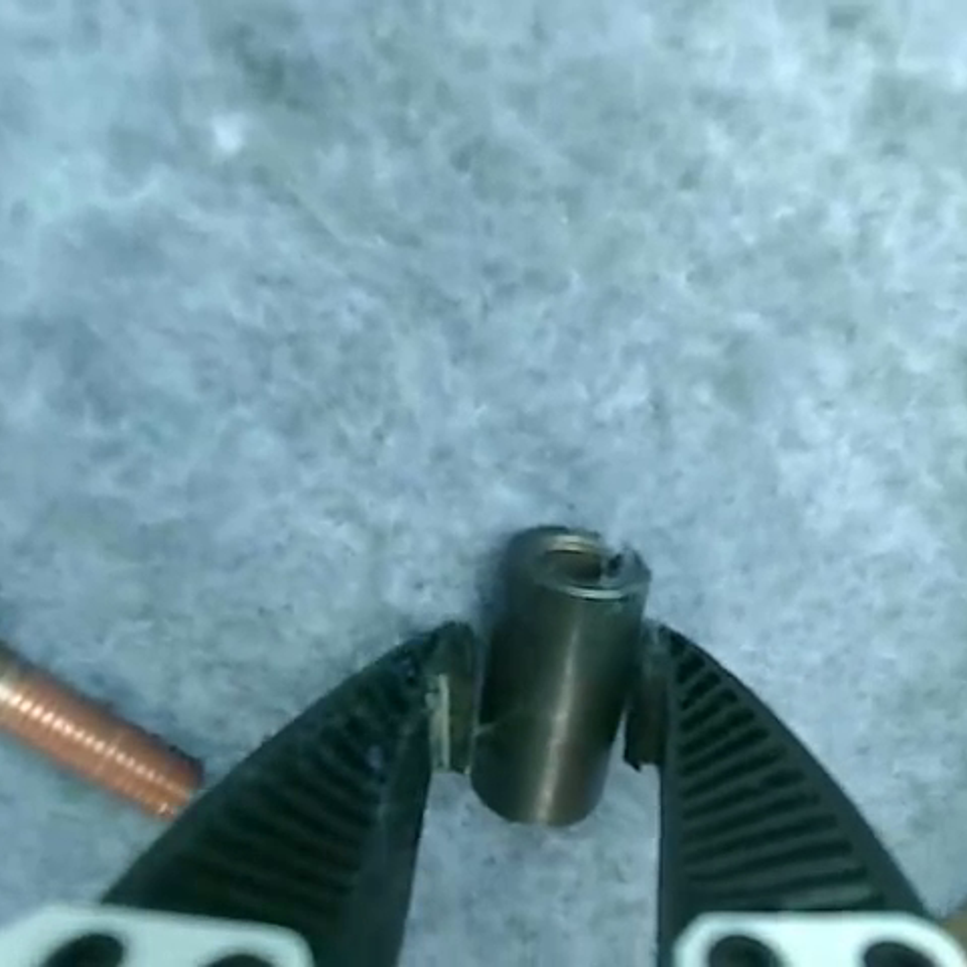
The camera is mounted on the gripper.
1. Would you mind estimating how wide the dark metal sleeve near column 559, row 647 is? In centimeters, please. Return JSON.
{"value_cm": 1.9}
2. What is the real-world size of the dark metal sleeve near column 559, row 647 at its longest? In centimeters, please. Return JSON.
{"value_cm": 3.7}
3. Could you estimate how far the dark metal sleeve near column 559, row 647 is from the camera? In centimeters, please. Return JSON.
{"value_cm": 10.5}
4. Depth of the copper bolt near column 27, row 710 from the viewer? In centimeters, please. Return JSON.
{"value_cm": 11.7}
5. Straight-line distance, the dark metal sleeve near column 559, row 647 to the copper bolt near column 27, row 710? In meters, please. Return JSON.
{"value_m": 0.069}
